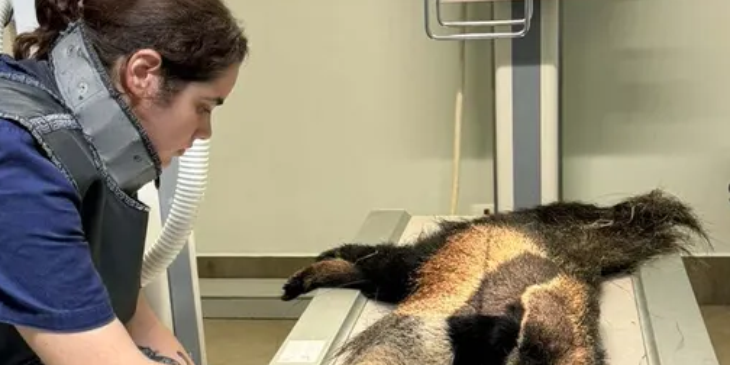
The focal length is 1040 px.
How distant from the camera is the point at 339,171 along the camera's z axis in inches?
149

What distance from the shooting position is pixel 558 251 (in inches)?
83.0

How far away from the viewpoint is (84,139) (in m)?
1.15

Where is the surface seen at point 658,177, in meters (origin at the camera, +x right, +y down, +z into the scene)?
(1.00, -0.02, 3.53)

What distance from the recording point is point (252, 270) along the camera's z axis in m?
3.94

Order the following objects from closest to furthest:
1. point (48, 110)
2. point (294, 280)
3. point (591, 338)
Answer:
point (48, 110) < point (591, 338) < point (294, 280)

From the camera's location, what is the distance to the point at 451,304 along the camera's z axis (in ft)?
6.11

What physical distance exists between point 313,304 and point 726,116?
1937 millimetres

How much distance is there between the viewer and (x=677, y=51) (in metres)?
3.42

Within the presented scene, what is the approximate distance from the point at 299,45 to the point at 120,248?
8.21ft

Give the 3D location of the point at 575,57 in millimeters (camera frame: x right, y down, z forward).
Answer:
(702, -415, 3484)

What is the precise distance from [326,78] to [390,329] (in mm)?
2051

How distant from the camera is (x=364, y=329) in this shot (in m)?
1.92

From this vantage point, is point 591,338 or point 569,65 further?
point 569,65

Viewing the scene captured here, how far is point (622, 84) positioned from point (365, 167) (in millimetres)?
938

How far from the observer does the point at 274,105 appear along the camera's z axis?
3768mm

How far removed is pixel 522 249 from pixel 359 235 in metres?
0.61

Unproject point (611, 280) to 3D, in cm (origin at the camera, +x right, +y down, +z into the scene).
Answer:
(53, 21, 223)

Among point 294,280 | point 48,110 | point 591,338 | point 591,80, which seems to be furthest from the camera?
point 591,80

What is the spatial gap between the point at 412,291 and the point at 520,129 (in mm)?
854

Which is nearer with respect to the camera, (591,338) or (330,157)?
(591,338)

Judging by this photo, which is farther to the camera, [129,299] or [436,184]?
[436,184]

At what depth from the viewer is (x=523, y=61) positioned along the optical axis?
2.76 m
